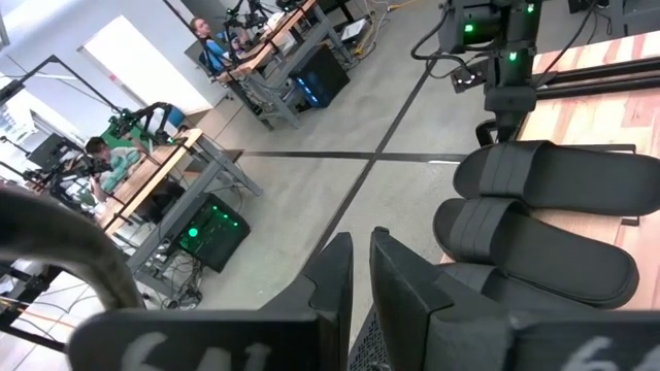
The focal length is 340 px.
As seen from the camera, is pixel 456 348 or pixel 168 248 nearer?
pixel 456 348

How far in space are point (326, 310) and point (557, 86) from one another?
969mm

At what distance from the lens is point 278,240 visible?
2597 millimetres

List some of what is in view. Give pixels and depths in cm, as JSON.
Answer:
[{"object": "sandals", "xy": [558, 206], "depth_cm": 44.7}]

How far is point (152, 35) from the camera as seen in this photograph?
5.061m

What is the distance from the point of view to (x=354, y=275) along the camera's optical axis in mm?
1952

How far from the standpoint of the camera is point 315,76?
352.2cm

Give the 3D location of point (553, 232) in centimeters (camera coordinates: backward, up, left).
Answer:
(-42.6, -5.7, -28.4)

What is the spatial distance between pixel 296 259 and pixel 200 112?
4454mm

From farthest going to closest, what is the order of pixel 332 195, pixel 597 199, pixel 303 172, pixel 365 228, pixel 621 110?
pixel 303 172
pixel 332 195
pixel 365 228
pixel 621 110
pixel 597 199

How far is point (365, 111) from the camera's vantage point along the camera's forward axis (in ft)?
10.223

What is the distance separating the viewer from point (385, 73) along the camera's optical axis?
3.401m

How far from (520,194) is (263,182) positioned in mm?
3070

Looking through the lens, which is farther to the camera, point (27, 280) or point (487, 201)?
point (27, 280)

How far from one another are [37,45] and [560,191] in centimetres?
630.8

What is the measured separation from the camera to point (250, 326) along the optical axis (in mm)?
34

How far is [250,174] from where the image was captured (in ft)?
12.114

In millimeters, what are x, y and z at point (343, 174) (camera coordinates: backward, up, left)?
(-2667, 110, -92)
